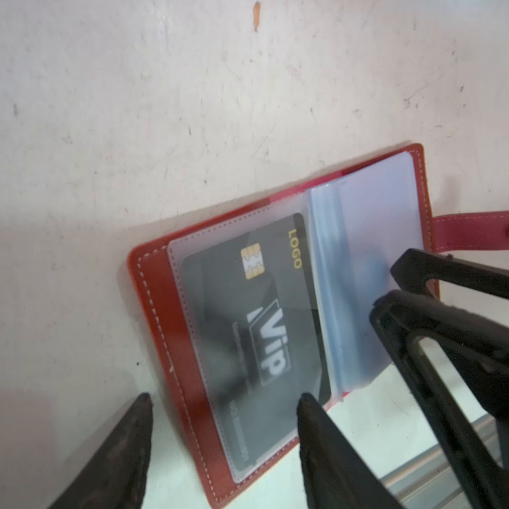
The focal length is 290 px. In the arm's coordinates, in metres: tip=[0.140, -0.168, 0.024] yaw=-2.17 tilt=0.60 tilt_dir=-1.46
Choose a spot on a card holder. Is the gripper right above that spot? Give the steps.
Card holder: pixel (218, 276)
Where the gripper would land: (210, 399)
Offset right in the picture ~ 0.003 m
Offset up in the picture ~ 0.042 m
Picture right, in the arm's axes = (cos(yaw), sin(yaw)) = (cos(-2.17), sin(-2.17)) = (-0.564, -0.826)
Picture up, in the arm's axes = (-sin(yaw), cos(yaw)) = (0.826, -0.564)
Move = offset right * picture right + offset up * picture up = 0.003 * (-0.564, -0.826) + 0.042 * (0.826, -0.564) = (0.033, -0.026) m
New position = tip + move = (0.140, -0.168) + (0.033, -0.026) = (0.173, -0.194) m
Length of the move = sqrt(0.033**2 + (-0.026)**2) = 0.042 m
Lined up (within 0.02 m)? 0.042 >= 0.02, so no
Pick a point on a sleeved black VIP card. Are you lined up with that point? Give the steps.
Sleeved black VIP card: pixel (246, 280)
Where the gripper would land: (210, 399)
Offset right in the picture ~ 0.015 m
Offset up in the picture ~ 0.040 m
Picture right, in the arm's axes = (cos(yaw), sin(yaw)) = (cos(-2.17), sin(-2.17)) = (-0.564, -0.826)
Picture up, in the arm's axes = (-sin(yaw), cos(yaw)) = (0.826, -0.564)
Move = offset right * picture right + offset up * picture up = 0.015 * (-0.564, -0.826) + 0.040 * (0.826, -0.564) = (0.025, -0.035) m
New position = tip + move = (0.140, -0.168) + (0.025, -0.035) = (0.165, -0.203) m
Length of the move = sqrt(0.025**2 + (-0.035)**2) = 0.043 m
Lined up (within 0.02 m)? 0.043 >= 0.02, so no
